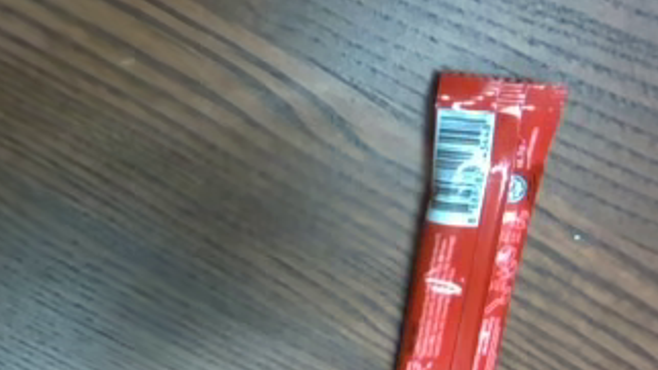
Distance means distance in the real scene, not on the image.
how far pixel <127, 101> from pixel <131, 109>
Use a full sentence. -> The distance from pixel <127, 101> to pixel <131, 109> is 0.3 cm.
How far away does pixel <379, 84> sit from the point where this was shot? Use a full sentence. -> Pixel <379, 84> is at a depth of 20.0 cm.
Give the depth of pixel <473, 133> relative to the camera. Use a full sentence. -> Along the camera's viewing axis, pixel <473, 133> is 20.1 cm out.
How far does the camera sit from pixel <401, 326>? Use a full sentence. -> Pixel <401, 326> lies at roughly 21.8 cm from the camera.
